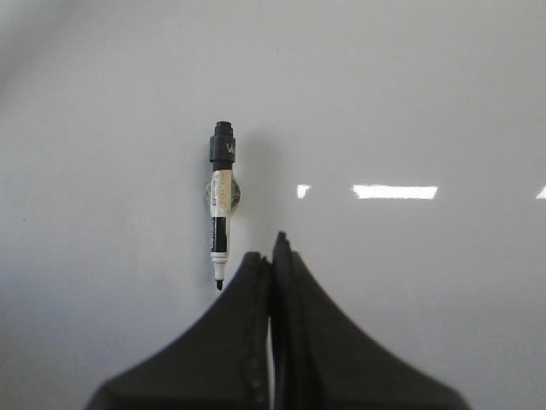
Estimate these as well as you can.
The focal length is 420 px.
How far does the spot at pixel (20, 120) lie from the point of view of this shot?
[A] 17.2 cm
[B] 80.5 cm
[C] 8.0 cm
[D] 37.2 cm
D
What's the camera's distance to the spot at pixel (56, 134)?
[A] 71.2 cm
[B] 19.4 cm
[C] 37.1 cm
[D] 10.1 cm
C
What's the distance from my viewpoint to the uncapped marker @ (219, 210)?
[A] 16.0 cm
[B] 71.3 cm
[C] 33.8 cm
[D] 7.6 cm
C
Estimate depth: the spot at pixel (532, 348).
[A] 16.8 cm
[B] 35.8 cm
B
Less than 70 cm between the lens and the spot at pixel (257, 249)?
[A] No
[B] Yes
B
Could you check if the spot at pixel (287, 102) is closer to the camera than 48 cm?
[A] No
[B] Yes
B
